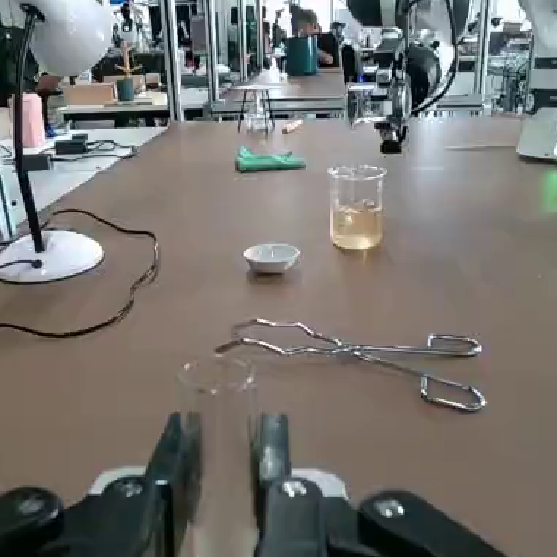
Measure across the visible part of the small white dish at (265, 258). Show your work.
Real size ≈ 6.4 cm
Edges: (244, 258), (298, 258)
Apparent size = 298 - 244 = 54 px
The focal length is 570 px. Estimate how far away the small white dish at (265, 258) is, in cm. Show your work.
Depth = focal length · real size / apparent size = 570 · 6.4 / 54 = 67.6 cm
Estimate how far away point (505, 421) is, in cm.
41.0
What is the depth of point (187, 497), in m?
0.139
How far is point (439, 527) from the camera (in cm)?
9.6
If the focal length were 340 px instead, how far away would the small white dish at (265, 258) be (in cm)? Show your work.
Depth = focal length · real size / apparent size = 340 · 6.4 / 54 = 40.3 cm
